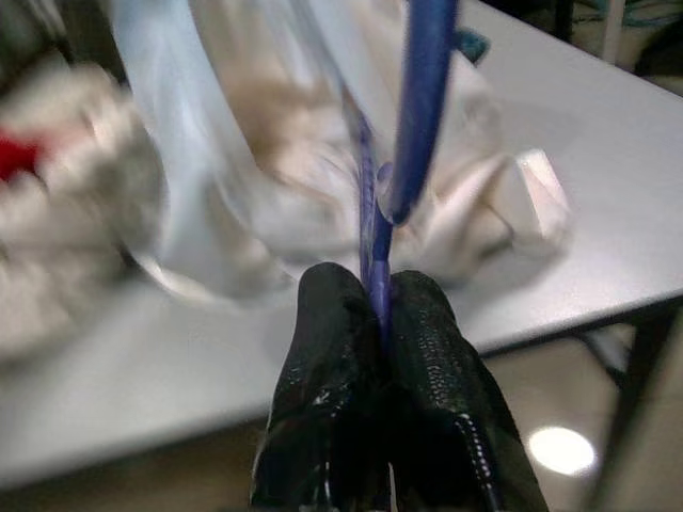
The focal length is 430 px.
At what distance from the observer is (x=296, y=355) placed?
68 mm

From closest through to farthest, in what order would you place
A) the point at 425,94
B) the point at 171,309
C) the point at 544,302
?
the point at 425,94, the point at 544,302, the point at 171,309

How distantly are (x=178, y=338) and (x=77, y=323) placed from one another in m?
0.11

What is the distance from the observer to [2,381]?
332mm

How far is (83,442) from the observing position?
0.28m

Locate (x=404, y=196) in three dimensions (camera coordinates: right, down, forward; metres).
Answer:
(0.009, -0.008, 0.063)

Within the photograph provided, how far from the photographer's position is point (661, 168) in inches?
11.86

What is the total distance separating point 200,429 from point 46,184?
9.49 inches

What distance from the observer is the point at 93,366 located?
1.047 ft

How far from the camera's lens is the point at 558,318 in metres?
0.24

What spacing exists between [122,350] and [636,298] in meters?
0.34

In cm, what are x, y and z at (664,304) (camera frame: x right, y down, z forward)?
(18.1, 3.1, 24.1)

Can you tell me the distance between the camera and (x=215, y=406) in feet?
0.88

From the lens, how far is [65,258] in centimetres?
37.4

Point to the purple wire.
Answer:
(417, 128)

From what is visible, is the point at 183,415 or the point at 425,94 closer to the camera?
the point at 425,94

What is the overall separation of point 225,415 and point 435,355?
0.23 meters

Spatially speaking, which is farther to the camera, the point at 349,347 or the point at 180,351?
the point at 180,351
